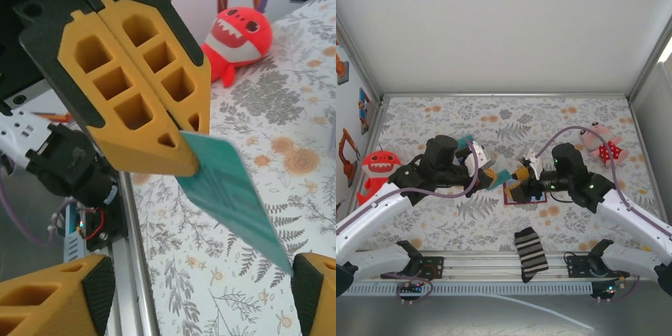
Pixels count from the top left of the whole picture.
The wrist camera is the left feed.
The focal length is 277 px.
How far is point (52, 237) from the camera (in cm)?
48.0
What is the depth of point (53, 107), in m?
0.67
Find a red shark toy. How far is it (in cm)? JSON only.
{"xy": [246, 36], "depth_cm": 49.6}
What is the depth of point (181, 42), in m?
0.10
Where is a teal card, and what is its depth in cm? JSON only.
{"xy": [232, 197], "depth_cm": 9.7}
